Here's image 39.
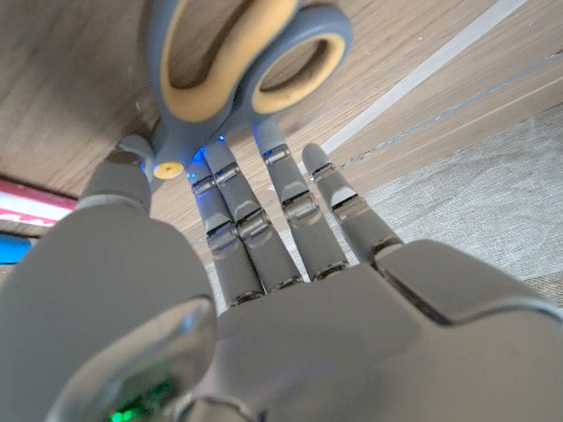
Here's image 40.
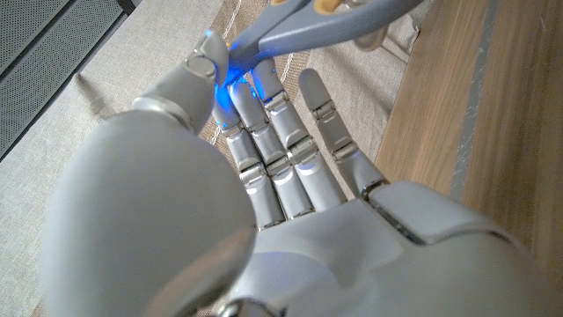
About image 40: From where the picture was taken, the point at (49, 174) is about 18.3 inches away.
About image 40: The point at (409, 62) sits 22.4 inches from the camera.
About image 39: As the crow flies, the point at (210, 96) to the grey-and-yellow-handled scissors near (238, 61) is 0.7 inches.
